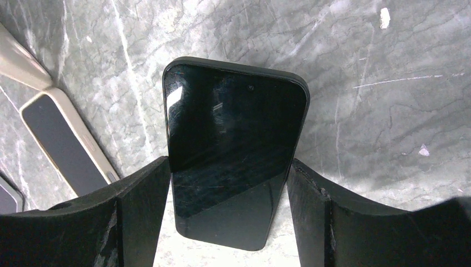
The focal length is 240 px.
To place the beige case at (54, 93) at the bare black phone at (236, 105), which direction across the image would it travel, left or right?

right

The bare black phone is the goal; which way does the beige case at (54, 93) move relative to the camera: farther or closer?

closer

